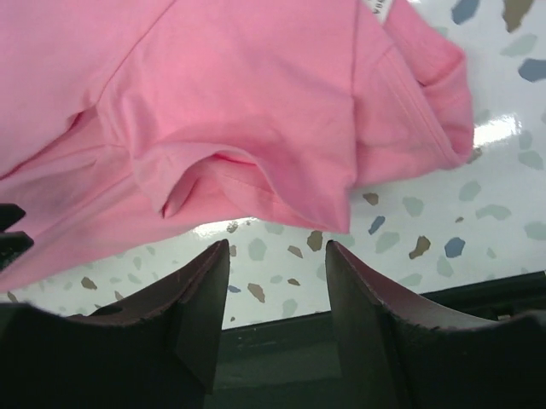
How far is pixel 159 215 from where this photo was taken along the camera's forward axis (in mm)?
264

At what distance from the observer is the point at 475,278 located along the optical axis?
9.11 inches

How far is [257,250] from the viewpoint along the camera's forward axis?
273mm

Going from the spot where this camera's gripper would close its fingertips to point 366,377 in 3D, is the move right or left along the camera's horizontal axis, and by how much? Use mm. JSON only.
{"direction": "right", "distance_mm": 23}

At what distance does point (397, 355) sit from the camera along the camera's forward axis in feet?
0.198

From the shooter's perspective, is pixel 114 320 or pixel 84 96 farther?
pixel 84 96

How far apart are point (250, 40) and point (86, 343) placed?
21.5 cm

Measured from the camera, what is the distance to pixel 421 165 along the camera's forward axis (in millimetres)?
199

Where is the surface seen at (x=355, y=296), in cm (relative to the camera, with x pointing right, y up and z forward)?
(2.1, -2.4, 9.4)

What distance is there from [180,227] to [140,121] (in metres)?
0.089

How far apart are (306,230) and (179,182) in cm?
10.0

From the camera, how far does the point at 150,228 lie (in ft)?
0.932

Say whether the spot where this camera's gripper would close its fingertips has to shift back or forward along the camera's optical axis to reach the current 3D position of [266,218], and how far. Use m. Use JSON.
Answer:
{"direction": "forward", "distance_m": 0.082}

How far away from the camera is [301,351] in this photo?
0.958 feet

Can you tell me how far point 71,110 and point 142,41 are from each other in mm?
88

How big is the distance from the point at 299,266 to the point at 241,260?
49mm

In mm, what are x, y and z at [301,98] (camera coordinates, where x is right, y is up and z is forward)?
(13, 69, 206)

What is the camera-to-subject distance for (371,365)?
7.7 centimetres

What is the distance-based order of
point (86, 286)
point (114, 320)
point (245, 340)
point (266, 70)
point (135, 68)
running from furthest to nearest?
1. point (86, 286)
2. point (245, 340)
3. point (135, 68)
4. point (266, 70)
5. point (114, 320)

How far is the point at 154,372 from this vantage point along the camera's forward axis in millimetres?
63

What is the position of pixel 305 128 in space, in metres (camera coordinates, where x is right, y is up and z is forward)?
(0.016, 0.051, 0.209)

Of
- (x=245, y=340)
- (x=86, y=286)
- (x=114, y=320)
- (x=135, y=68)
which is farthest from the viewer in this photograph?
(x=86, y=286)

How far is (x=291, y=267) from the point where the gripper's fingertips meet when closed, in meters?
0.124

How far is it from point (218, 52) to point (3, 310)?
22.5cm

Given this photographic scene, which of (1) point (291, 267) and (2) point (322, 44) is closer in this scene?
(2) point (322, 44)

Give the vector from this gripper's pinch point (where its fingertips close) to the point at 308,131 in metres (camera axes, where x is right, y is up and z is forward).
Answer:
(0.019, 0.067, 0.060)

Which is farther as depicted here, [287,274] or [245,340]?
[245,340]
